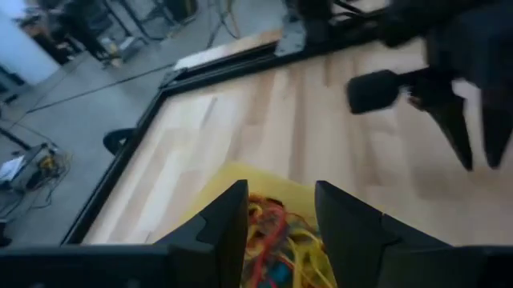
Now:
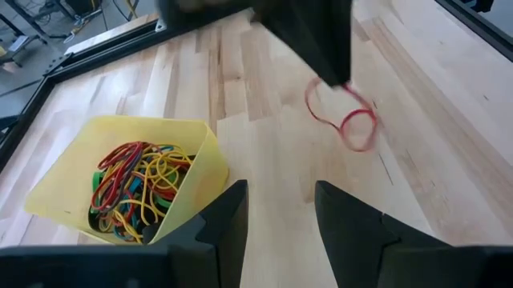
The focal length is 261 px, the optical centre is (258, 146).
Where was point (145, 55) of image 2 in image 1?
[261, 80]
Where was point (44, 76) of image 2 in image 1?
[159, 89]
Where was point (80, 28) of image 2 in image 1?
[176, 32]
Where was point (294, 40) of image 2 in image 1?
moved
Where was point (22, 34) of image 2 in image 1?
[130, 35]
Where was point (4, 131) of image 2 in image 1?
[122, 142]
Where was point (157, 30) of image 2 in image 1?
[278, 54]
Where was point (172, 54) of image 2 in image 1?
[294, 83]
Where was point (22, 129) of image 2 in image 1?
[136, 141]
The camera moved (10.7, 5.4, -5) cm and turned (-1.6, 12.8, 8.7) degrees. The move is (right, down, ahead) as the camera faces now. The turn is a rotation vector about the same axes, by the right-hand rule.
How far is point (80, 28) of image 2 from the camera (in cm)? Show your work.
Same point in image 1: (176, 32)
Lens distortion: small
Without the rotation = (176, 32) rotated by (1.6, -12.8, -8.7) degrees = (84, 30)
Disparity in x = 84 − 80 = 4 px, too small to triangulate
Estimated depth ≈ 321.8 cm
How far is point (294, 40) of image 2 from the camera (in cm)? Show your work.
Same point in image 1: it moved, so can't triangulate
Estimated depth ≈ 17.7 cm
